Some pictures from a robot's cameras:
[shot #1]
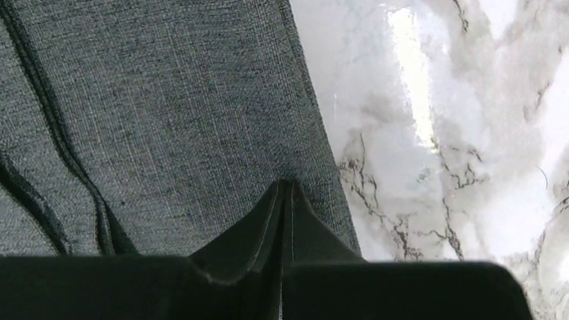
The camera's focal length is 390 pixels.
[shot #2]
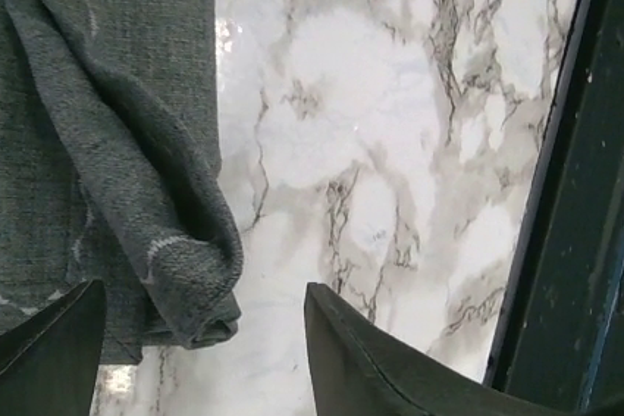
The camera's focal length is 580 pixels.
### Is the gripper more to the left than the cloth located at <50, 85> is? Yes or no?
No

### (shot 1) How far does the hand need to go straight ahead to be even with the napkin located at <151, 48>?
About 2.7 centimetres

